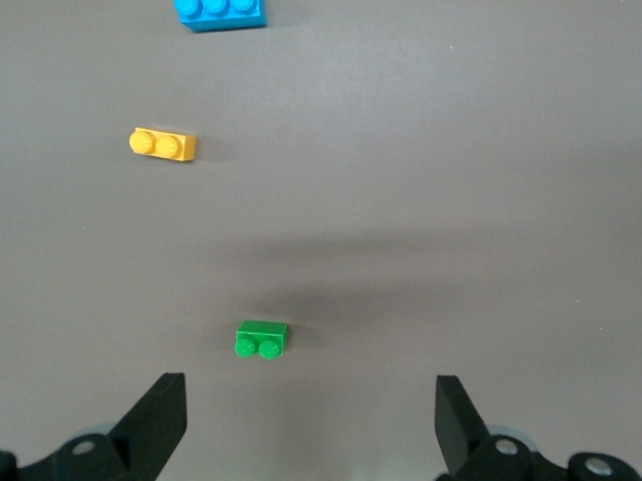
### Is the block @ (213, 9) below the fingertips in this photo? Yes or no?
No

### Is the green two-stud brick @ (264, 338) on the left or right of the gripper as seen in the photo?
Left

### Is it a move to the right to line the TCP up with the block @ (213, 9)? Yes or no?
No

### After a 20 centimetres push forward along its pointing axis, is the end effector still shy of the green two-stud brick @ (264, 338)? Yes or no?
Yes

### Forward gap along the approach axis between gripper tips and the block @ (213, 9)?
33.1 centimetres

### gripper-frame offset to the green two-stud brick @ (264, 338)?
Left by 8.9 centimetres, then down by 12.2 centimetres, then forward by 38.0 centimetres

